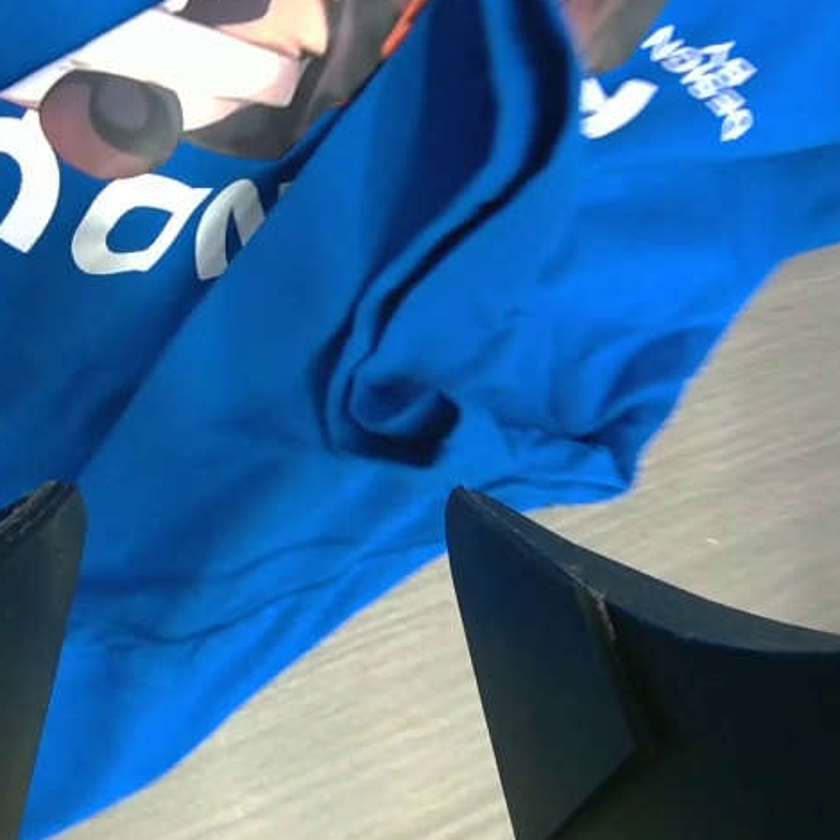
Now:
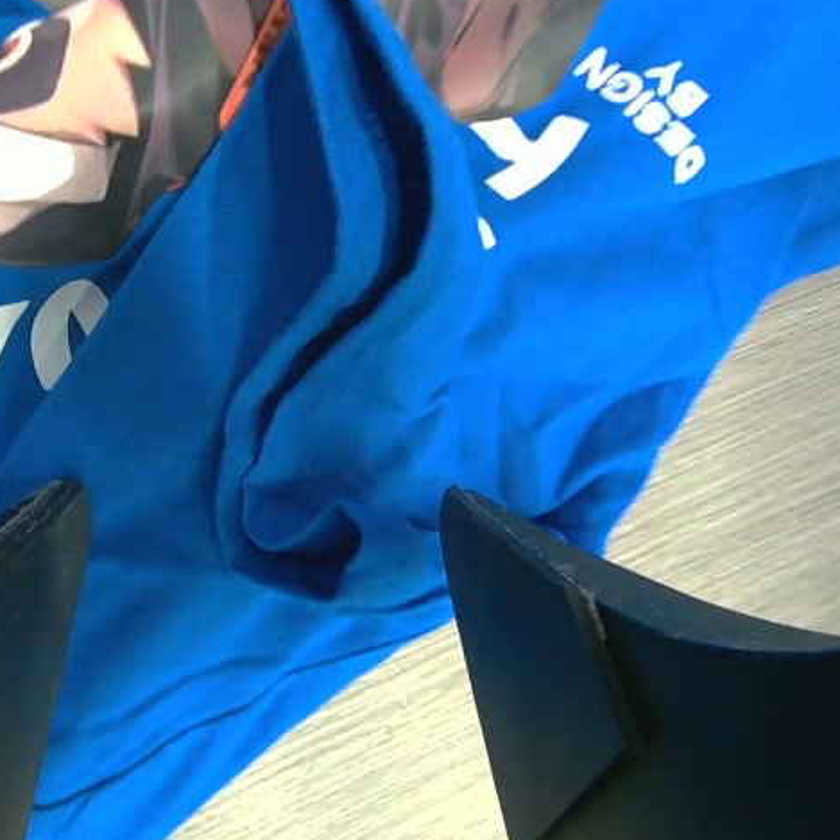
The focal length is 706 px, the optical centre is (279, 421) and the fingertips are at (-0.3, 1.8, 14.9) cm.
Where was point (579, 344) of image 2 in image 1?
[623, 287]
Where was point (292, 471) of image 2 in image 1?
[396, 366]
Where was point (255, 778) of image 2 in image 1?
[323, 657]
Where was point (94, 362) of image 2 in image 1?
[253, 255]
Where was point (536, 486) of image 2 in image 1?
[580, 409]
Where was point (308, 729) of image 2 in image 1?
[374, 616]
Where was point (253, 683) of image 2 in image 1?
[335, 561]
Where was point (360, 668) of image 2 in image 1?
[424, 559]
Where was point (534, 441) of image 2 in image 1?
[580, 370]
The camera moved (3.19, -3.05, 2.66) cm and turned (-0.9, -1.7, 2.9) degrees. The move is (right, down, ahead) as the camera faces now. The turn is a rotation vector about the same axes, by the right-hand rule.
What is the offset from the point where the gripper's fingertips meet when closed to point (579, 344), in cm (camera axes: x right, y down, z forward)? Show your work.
In image 1: (623, 287)
Lens distortion: small
With the camera's turn undone = (623, 287) rotated by (0.9, 1.7, -2.9) degrees = (643, 255)
Parallax in y = 255 - 344 = -89 px
Pixels from centre = 255 - 421 = -166 px
Depth = (focal length × move down - pixels from centre × move ahead) / parallax = (706 × (-3.05) - (-166) × 2.66) / (-89) = (-2153.3 - (-441.56)) / (-89) = -1711.74 / (-89) = 19.2 cm
Right of the camera = (x - centre x) × depth / focal length = (579 - 279) × 19.2 / 706 = 8.2 cm
Down from the camera = (y - centre y) × depth / focal length = (344 - 421) × 19.2 / 706 = -2.1 cm
From the fingertips = (right, down, depth) - fingertips = (8.2, -2.1, 19.2) - (-0.3, 1.8, 14.9) = (8.5, -3.9, 4.3) cm
Between the fingers? no
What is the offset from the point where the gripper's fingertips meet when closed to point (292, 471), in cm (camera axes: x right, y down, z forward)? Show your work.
In image 1: (396, 366)
Lens distortion: small
With the camera's turn undone = (396, 366) rotated by (0.9, 1.7, -2.9) degrees = (415, 348)
Parallax in x = 415 - 292 = 123 px
Pixels from centre = 415 - 279 = 136 px
Depth = (focal length × move right - pixels from centre × move ahead) / parallax = (706 × 3.19 - 136 × 2.66) / 123 = (2252.14 - 361.76) / 123 = 1890.38 / 123 = 15.4 cm
Right of the camera = (x - centre x) × depth / focal length = (292 - 279) × 15.4 / 706 = 0.3 cm
Down from the camera = (y - centre y) × depth / focal length = (471 - 421) × 15.4 / 706 = 1.1 cm
From the fingertips = (right, down, depth) - fingertips = (0.3, 1.1, 15.4) - (-0.3, 1.8, 14.9) = (0.6, -0.7, 0.5) cm
Between the fingers? maybe
